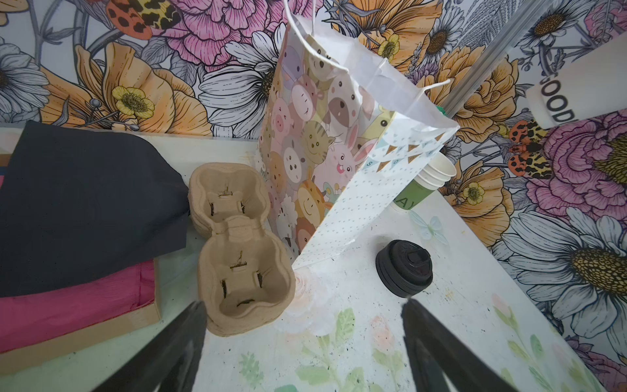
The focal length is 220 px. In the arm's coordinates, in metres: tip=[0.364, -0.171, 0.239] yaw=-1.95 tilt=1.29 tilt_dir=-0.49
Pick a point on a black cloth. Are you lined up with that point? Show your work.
Black cloth: at (94, 206)
Where the gripper would land if lowered straight down: (232, 389)
Offset right in the image ≈ -0.199 m
Offset up in the image ≈ 0.145 m
Image right, in the arm's axes = (cos(yaw), sin(yaw)) = (cos(-1.95), sin(-1.95)) = (-0.370, -0.929)
Image up, in the arm's axes = (-sin(yaw), cos(yaw)) = (0.929, -0.370)
Move = offset right * image right + offset up * image up = -0.199 * (-0.370, -0.929) + 0.145 * (0.929, -0.370) = (0.208, 0.131) m
Target = tip + move = (0.364, -0.171) + (0.208, 0.131) = (0.572, -0.040) m
Distance to move = sqrt(0.208^2 + 0.131^2) = 0.246 m
Lined up (within 0.02 m)? 0.246 >= 0.02, so no
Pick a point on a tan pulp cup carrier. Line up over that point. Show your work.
Tan pulp cup carrier: at (247, 282)
Where the gripper would land if lowered straight down: (232, 389)
Offset right in the image ≈ -0.008 m (measured parallel to the ground, though from here the point appears right of the landing spot)
Offset up in the image ≈ 0.096 m
Image right, in the arm's axes = (cos(yaw), sin(yaw)) = (cos(-1.95), sin(-1.95)) = (-0.370, -0.929)
Image up, in the arm's axes = (-sin(yaw), cos(yaw)) = (0.929, -0.370)
Move = offset right * image right + offset up * image up = -0.008 * (-0.370, -0.929) + 0.096 * (0.929, -0.370) = (0.092, -0.028) m
Target = tip + move = (0.364, -0.171) + (0.092, -0.028) = (0.456, -0.199) m
Distance to move = sqrt(0.092^2 + (-0.028)^2) = 0.096 m
Lined up already (within 0.02 m)? 0.096 >= 0.02, so no
